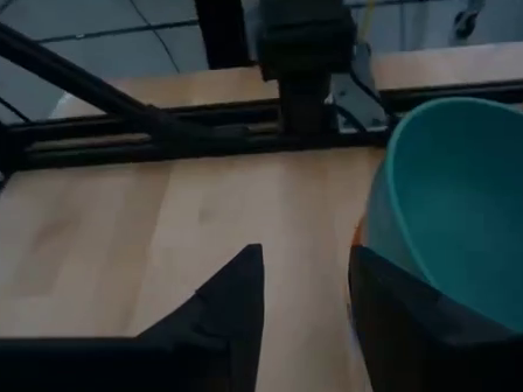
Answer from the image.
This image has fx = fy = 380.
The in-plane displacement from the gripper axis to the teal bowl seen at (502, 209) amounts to 12 cm to the right and 3 cm down.
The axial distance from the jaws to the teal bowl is 10 cm.
